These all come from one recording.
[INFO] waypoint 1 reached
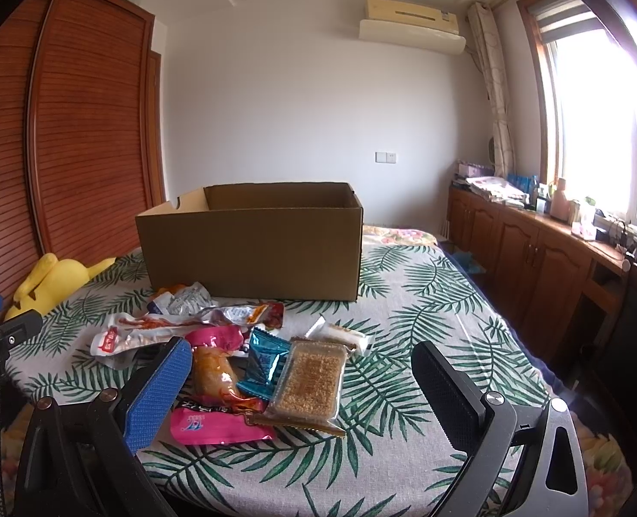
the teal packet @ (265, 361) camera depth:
8.3 in
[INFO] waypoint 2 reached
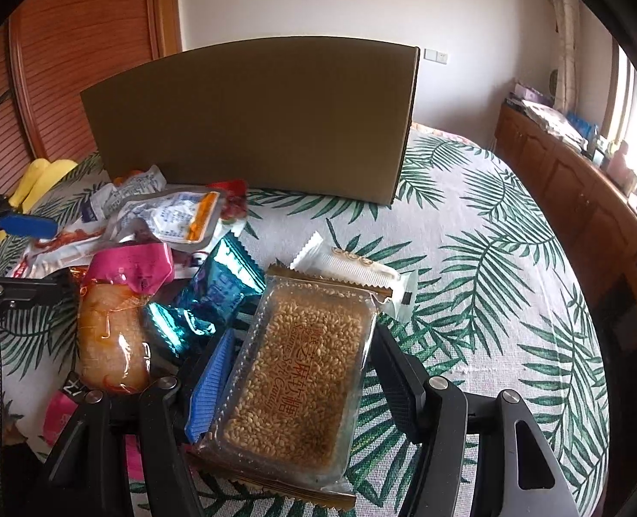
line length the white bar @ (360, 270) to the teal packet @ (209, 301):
3.0 in
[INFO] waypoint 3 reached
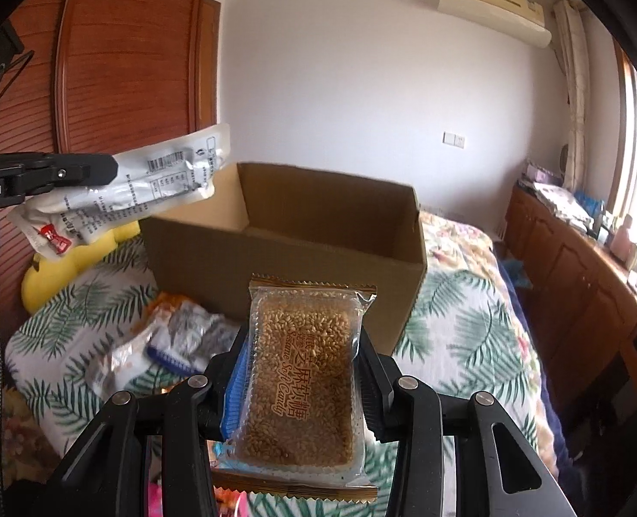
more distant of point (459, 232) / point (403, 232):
point (459, 232)
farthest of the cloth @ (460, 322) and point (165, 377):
the cloth @ (460, 322)
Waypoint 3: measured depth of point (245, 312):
10.8 in
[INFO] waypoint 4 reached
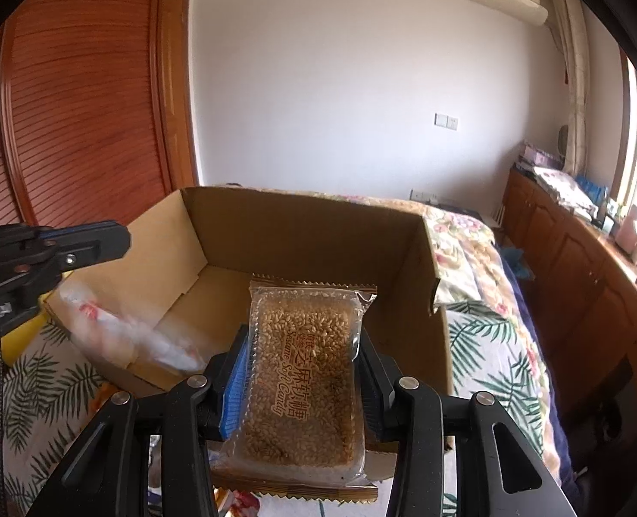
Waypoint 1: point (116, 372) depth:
7.7 in
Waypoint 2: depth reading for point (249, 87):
5.7 in
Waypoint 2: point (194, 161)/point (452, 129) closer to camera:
point (194, 161)
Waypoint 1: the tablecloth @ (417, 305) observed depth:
13.1 in
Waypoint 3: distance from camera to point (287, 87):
69.4 in
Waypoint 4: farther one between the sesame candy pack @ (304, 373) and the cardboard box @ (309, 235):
the cardboard box
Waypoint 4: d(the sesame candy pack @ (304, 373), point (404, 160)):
76.1 in
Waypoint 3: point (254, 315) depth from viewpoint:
4.5 in
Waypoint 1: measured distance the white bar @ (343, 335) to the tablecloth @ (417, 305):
5.3 in
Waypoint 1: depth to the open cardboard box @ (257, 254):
12.5 in
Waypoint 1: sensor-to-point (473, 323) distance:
11.3 in
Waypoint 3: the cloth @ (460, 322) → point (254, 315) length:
11.9 in
